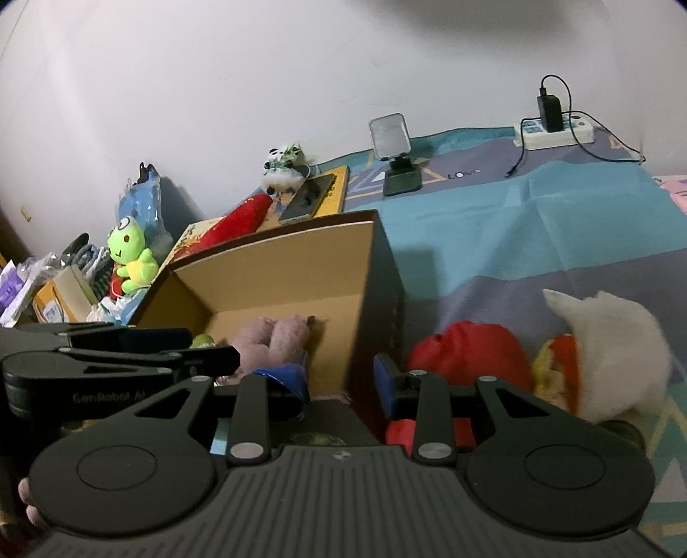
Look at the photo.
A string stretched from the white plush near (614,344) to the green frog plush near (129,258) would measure 84 cm.
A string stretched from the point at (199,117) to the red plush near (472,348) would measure 75 cm.
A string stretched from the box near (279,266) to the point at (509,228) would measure 29 cm.
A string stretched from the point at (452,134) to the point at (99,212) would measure 114 cm.
